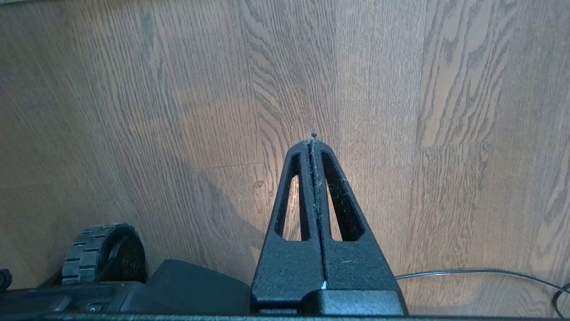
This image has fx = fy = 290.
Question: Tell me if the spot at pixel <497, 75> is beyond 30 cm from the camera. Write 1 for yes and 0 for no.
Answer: 1

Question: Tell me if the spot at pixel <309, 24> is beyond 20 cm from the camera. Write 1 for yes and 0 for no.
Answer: 1

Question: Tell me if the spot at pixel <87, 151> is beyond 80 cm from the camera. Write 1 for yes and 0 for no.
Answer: 0

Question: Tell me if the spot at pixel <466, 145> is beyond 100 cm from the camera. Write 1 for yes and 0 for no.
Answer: 0

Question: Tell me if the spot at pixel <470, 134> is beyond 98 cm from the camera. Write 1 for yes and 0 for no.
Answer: 0

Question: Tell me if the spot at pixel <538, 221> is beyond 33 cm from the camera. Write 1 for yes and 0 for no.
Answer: 1

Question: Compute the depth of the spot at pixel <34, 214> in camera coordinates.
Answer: 52.6 cm

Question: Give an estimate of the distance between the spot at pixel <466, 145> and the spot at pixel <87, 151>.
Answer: 62.8 cm

